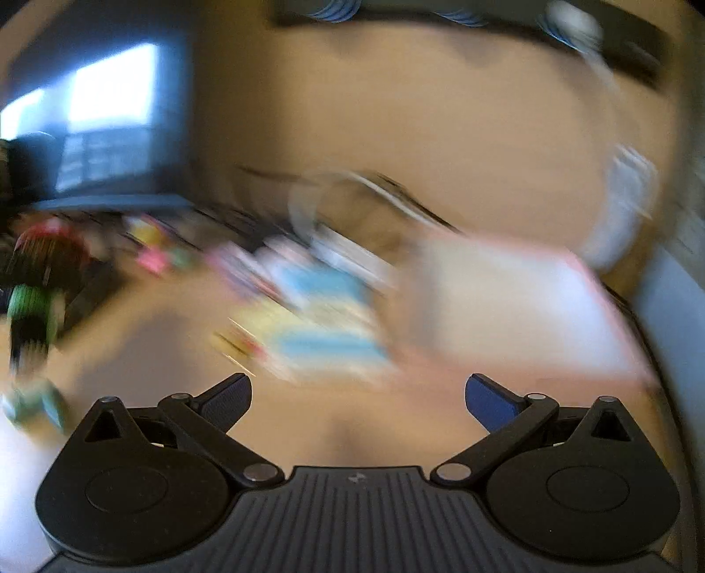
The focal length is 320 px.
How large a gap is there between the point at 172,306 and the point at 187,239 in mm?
166

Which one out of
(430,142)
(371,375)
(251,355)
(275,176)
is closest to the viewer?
(371,375)

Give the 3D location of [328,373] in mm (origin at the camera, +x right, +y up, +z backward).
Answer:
(-21, -58, -254)

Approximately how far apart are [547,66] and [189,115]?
1.288 feet

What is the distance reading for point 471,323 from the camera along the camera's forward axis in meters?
0.274

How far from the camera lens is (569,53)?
22.6 centimetres

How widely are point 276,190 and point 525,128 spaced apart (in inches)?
13.30

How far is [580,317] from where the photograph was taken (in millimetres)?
250

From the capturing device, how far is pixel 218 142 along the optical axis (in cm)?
42.9

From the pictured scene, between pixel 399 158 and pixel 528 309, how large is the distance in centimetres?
22.6

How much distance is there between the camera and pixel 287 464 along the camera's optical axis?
0.188 metres

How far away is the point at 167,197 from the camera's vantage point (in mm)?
339

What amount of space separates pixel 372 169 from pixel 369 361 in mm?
255

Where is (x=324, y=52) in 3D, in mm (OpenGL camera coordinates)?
(-37, 297, -320)

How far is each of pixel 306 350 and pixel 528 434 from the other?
20.1 cm

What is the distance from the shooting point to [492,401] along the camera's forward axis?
104mm

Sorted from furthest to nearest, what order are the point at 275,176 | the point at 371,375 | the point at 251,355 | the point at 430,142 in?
the point at 275,176 → the point at 430,142 → the point at 251,355 → the point at 371,375

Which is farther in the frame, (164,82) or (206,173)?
(206,173)

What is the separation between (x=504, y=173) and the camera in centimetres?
33.8

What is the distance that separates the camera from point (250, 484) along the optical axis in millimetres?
54

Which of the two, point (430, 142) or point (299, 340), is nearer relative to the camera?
point (299, 340)

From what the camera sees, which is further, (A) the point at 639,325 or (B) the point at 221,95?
(B) the point at 221,95

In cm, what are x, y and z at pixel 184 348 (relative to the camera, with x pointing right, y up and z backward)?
(-16.0, -4.7, -28.2)
